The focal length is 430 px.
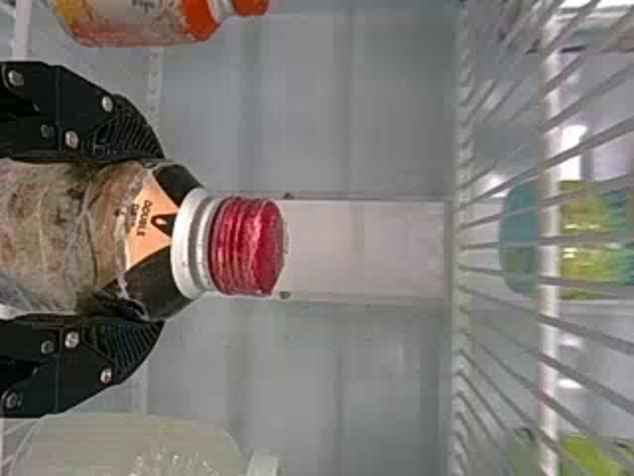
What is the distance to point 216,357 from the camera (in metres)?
0.41

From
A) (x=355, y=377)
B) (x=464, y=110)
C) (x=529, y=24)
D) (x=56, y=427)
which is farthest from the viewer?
(x=355, y=377)

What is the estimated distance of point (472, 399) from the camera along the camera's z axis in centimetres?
33.1

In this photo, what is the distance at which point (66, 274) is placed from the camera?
153 mm

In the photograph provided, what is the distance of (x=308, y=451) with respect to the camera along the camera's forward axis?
1.307 feet

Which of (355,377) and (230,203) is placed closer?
(230,203)

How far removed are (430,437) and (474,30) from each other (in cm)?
34.4

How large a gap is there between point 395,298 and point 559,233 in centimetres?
20.0

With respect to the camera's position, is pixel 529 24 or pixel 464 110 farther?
pixel 464 110

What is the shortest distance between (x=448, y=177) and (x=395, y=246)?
0.08 meters

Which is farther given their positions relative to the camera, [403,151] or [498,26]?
[403,151]

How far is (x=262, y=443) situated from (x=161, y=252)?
1.033ft

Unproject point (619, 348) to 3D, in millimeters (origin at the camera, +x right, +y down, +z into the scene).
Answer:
(95, 35, 139)

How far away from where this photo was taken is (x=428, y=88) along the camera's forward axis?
389 millimetres

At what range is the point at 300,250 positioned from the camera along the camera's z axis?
1.285ft

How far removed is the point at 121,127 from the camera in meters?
0.15

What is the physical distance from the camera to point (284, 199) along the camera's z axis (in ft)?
1.33

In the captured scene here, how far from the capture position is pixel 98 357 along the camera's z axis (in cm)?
13.6

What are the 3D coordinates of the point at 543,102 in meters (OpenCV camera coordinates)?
(0.104, -0.063, 0.201)

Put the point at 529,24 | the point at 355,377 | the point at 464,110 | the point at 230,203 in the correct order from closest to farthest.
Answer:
the point at 230,203 < the point at 529,24 < the point at 464,110 < the point at 355,377

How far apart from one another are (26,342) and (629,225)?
180 millimetres

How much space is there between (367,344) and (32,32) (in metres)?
0.35

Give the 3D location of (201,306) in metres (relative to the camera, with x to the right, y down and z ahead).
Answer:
(-0.112, 0.066, 0.413)
